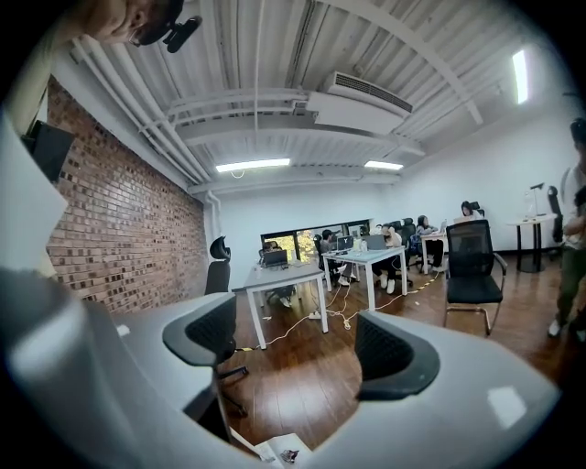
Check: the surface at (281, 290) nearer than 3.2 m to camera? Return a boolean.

true

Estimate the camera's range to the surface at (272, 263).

2.02 m

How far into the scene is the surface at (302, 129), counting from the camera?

1.69 m

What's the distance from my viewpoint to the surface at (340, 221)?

3.70 m

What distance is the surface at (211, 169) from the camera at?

2.56 m

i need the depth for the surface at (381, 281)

2.06 m

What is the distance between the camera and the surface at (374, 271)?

2.12 m

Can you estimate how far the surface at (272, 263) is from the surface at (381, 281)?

1.86 m

